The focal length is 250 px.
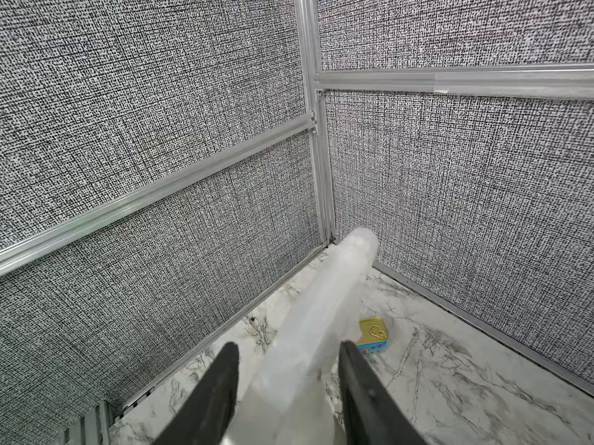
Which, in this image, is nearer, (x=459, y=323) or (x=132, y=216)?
(x=132, y=216)

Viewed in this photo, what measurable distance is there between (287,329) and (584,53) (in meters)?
0.455

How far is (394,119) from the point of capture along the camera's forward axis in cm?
51.9

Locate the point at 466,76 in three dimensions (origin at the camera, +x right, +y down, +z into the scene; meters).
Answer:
(0.258, -0.208, 0.381)

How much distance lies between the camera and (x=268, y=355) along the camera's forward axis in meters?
0.102

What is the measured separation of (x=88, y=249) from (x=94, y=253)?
12 millimetres

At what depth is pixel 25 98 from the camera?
330 millimetres

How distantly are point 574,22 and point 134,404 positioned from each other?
968 mm

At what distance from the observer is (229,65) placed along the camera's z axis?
48.8 cm

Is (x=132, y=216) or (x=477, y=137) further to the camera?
(x=132, y=216)

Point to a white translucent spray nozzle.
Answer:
(323,293)

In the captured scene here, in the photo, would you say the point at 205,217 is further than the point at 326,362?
Yes

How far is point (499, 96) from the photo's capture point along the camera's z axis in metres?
0.375

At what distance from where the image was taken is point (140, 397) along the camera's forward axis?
1.912 feet

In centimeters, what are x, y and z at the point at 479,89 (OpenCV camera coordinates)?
(27.1, -18.6, 37.5)

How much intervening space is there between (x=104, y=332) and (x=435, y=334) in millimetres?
707

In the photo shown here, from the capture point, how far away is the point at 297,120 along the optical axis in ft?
2.047

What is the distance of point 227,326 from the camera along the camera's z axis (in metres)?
0.666
